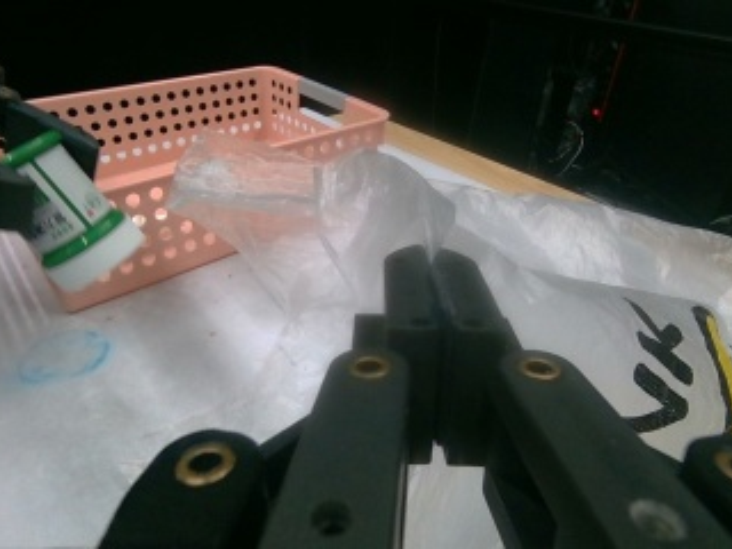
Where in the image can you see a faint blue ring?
(62, 353)

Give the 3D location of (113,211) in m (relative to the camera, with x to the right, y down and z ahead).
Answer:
(-0.102, -0.025, 0.203)

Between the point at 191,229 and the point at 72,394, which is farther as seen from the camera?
the point at 191,229

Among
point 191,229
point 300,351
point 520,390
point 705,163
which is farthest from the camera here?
point 705,163

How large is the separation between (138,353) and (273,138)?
0.336 m

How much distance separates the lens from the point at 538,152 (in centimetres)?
168.4

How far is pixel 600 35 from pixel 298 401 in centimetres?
104.8

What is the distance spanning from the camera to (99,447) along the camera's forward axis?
252mm

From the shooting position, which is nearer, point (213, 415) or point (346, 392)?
point (346, 392)

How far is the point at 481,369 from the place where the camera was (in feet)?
0.258

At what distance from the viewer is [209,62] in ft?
3.180

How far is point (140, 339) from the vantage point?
1.033 feet

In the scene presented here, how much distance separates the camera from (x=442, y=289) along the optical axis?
0.093m

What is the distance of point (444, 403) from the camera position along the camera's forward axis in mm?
82

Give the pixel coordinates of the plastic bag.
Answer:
(339,218)

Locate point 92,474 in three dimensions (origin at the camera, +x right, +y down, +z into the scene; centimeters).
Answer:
(-13.1, 9.6, 24.1)

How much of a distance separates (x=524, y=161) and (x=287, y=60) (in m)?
0.887

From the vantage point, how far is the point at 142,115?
48.4 centimetres

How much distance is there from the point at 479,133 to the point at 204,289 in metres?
1.418
